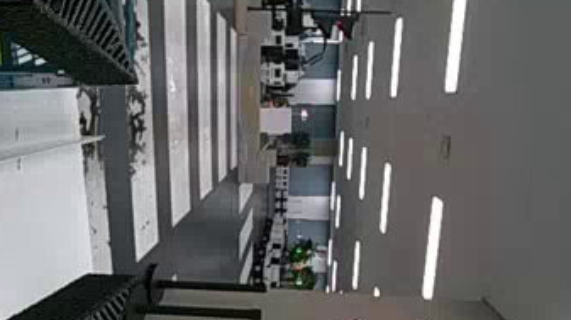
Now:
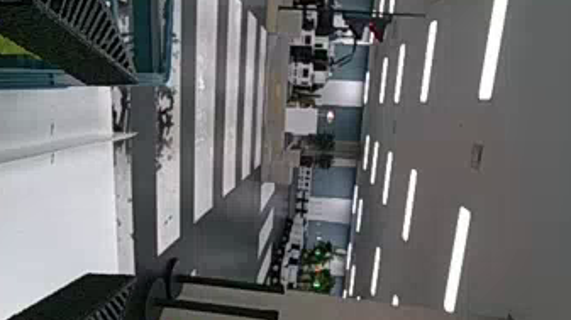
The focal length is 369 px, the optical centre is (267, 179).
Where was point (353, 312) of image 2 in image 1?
[334, 305]
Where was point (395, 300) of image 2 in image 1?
[376, 292]
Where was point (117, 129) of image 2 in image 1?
[87, 134]
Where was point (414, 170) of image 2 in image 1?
[388, 163]
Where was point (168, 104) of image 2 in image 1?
[139, 108]
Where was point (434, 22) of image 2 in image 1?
[400, 19]
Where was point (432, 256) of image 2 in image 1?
[409, 246]
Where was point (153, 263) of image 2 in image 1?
[132, 269]
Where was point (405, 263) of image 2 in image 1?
[384, 255]
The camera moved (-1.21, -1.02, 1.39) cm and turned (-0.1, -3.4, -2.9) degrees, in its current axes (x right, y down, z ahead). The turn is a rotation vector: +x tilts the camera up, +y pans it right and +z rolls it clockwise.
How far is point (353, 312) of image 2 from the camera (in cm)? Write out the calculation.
Match in image 1: (334, 305)
Lens distortion: small
With the camera's turn undone = (334, 305) rotated by (0.1, 3.4, 2.9) degrees = (350, 310)
Shift in x = 350 - 353 = -3 px, too small to triangulate
Depth ~ 293.0 cm
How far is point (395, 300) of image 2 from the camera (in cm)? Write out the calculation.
Match in image 1: (376, 292)
Lens distortion: small
With the camera's turn undone = (376, 292) rotated by (0.1, 3.4, 2.9) degrees = (394, 299)
Shift in x = 394 - 395 = -1 px, too small to triangulate
Depth ~ 655.1 cm
